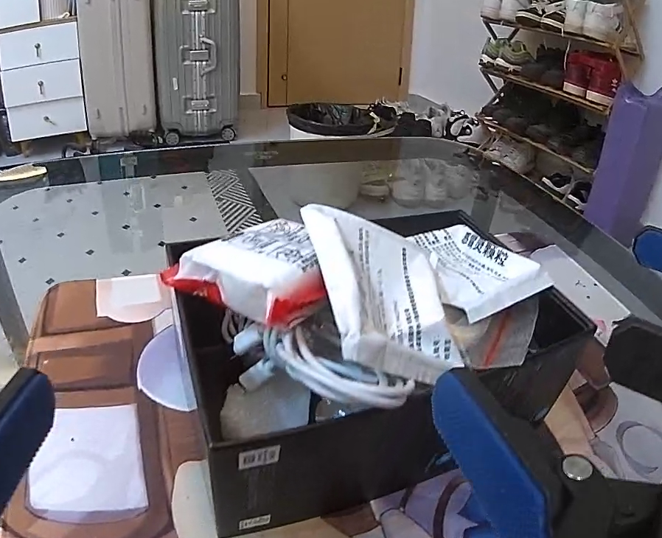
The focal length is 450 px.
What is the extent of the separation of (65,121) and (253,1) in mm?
1136

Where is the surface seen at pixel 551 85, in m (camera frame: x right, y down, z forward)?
(0.831, -0.631, 1.411)

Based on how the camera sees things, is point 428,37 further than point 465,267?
Yes

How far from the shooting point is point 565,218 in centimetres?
47.8

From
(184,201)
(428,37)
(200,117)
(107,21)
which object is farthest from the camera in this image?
(428,37)

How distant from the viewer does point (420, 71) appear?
247.5cm

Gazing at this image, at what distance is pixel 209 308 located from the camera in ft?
0.753

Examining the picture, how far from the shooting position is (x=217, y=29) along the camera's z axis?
5.123 feet

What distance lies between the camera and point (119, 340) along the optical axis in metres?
0.246

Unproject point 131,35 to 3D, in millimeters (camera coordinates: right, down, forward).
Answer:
(-743, -911, 1458)

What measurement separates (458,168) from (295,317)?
49.4cm

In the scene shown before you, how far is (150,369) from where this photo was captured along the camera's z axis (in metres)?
0.232

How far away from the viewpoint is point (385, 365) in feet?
0.447

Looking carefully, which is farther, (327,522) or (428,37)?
(428,37)

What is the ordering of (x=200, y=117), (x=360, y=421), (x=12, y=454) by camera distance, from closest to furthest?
(x=12, y=454) < (x=360, y=421) < (x=200, y=117)

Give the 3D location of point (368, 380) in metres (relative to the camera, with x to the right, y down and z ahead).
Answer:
(0.013, 0.036, 0.143)

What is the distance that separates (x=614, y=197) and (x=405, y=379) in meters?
1.443

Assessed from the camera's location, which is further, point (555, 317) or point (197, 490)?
point (555, 317)

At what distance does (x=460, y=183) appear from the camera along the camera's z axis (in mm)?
536

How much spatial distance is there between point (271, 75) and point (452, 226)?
226.3 cm

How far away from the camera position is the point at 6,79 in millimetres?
1335

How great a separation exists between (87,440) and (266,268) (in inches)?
5.08

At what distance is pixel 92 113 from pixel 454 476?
185.6 cm
